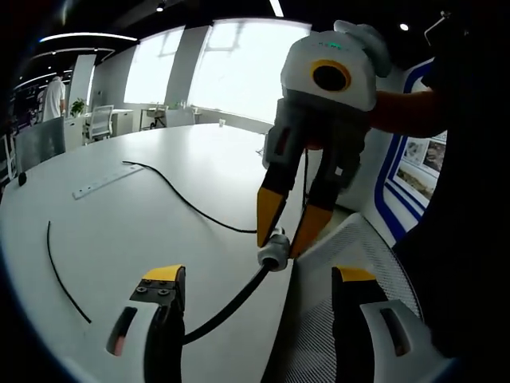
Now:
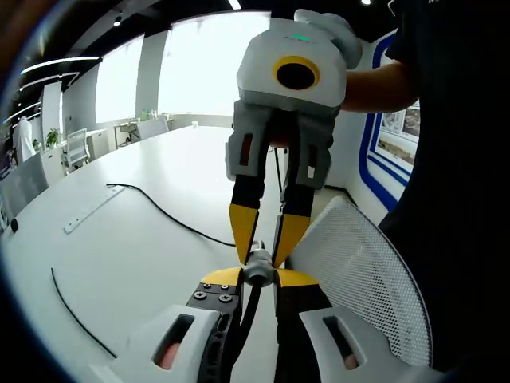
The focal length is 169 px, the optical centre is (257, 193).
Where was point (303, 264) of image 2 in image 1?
[307, 275]
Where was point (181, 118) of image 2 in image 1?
[209, 114]
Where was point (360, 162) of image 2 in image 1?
[377, 188]
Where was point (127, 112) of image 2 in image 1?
[155, 98]
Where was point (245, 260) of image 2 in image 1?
moved
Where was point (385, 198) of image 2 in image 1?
[395, 229]
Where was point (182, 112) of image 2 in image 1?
[211, 109]
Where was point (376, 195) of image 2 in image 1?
[387, 224]
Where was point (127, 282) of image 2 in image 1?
[127, 256]
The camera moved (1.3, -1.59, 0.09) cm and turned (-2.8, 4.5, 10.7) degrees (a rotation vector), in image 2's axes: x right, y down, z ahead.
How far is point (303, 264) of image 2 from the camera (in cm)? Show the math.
In image 1: (307, 275)
Lens distortion: too large to triangulate
Estimated depth ≈ 30.1 cm
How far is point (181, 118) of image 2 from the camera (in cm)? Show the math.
In image 1: (209, 114)
Lens distortion: too large to triangulate
Estimated depth ≈ 240.3 cm
